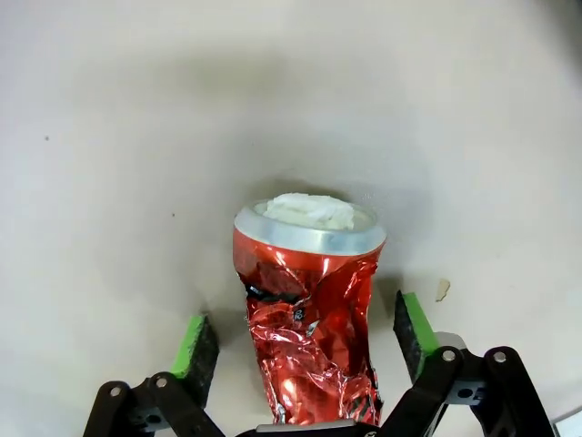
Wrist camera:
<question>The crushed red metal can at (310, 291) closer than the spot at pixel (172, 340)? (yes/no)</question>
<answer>Yes.</answer>
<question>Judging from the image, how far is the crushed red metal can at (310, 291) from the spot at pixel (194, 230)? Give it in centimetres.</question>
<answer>6.0 cm.</answer>
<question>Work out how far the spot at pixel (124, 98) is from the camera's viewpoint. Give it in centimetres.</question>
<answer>11.9 cm.</answer>
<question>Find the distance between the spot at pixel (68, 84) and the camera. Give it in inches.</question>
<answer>4.5 in.</answer>
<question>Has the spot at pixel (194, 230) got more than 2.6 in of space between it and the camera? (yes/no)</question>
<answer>Yes.</answer>
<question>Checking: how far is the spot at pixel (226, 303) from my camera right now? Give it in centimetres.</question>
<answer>14.4 cm.</answer>
